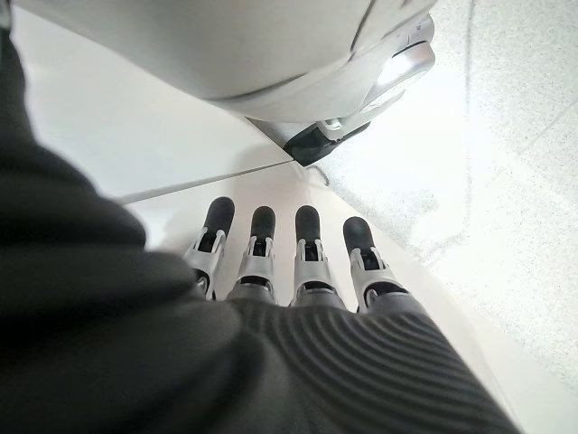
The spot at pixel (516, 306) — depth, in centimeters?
49.7 centimeters.
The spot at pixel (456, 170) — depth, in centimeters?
48.1 centimeters.
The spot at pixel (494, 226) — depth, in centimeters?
48.4 centimeters.
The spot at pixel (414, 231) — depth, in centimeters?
51.7 centimeters.
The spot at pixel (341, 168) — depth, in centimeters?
52.3 centimeters.
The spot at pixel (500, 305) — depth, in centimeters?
50.4 centimeters.
